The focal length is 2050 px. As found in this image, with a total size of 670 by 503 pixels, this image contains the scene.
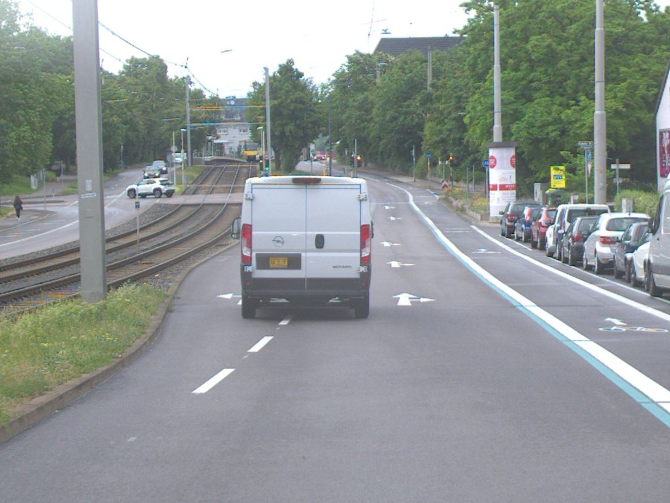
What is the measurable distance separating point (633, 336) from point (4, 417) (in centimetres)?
1453

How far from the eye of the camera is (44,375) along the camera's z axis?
17555 mm

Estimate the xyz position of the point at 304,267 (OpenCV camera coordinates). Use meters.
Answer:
(-0.46, 0.24, 30.88)

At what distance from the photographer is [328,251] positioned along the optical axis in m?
31.0

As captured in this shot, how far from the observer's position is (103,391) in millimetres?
18581

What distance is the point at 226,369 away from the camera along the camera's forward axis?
21.5m

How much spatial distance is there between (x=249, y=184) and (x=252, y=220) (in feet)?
1.89

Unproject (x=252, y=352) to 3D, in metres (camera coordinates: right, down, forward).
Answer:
(-0.98, 1.19, 24.44)

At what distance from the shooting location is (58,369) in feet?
63.2

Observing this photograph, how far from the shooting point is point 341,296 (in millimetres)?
31059

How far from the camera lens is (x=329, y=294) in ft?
102

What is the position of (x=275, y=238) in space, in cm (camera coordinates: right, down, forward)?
(-89, -20, 3093)

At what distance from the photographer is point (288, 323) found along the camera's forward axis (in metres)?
30.4

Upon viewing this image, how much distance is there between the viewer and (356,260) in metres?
31.0
